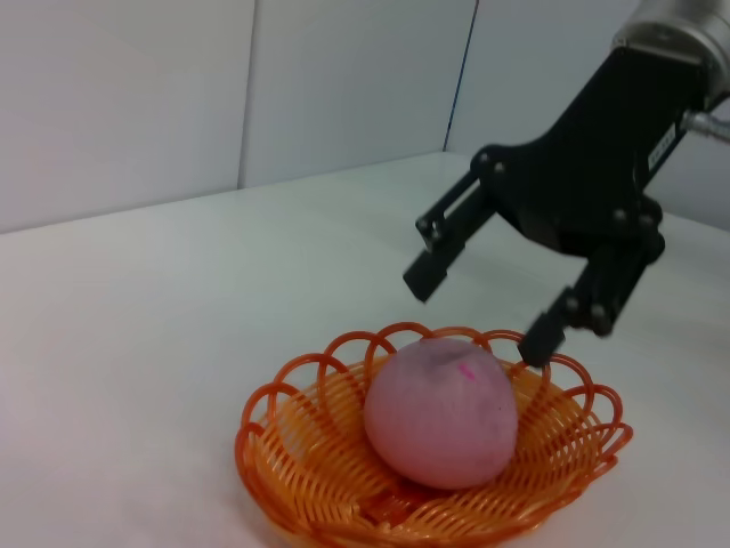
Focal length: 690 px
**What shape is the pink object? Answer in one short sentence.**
The pink object is roughly round, like a ball.

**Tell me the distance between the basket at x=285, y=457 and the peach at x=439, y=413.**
60 millimetres or so.

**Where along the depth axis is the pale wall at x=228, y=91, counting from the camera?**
Its depth is about 550 millimetres.

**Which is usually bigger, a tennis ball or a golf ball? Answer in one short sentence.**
A tennis ball is bigger than a golf ball.

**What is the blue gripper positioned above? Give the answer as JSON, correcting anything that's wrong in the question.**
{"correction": "The gripper is black, not blue.", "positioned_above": "a woven container holding a pink object"}

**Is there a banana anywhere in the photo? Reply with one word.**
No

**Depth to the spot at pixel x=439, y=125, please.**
The spot at pixel x=439, y=125 sits about 843 millimetres away.

